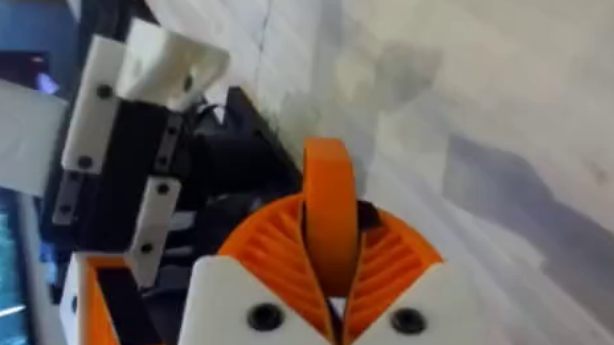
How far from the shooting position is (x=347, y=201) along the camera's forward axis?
0.18 metres

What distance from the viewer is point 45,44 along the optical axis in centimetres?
295.6

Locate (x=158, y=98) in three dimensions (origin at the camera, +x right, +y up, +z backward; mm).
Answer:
(-80, 40, -266)

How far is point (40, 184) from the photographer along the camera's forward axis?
28.2 centimetres

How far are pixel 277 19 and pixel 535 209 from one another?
0.31 metres

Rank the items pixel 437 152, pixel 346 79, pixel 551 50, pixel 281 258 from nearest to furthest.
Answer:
1. pixel 281 258
2. pixel 551 50
3. pixel 437 152
4. pixel 346 79

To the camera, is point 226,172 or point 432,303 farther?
point 226,172

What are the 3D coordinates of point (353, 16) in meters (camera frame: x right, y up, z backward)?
(0.035, 0.114, -0.357)

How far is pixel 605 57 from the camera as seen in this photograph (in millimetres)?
205

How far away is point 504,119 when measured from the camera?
0.25m

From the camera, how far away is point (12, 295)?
362.6cm

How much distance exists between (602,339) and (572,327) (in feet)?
0.05

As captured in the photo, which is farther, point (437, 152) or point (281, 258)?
point (437, 152)

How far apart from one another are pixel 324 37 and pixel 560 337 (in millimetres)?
273

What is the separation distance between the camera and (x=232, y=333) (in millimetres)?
136

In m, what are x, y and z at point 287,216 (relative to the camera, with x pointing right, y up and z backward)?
(-0.007, -0.016, -0.180)

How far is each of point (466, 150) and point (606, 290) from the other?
10.2 centimetres

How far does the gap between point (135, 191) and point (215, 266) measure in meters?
0.15

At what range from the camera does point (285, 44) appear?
0.45 metres

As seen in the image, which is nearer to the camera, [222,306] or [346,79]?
[222,306]

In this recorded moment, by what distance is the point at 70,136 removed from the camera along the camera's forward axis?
0.868 feet

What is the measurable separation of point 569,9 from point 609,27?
21 millimetres

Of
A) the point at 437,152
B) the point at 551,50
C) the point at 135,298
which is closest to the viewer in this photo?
the point at 551,50
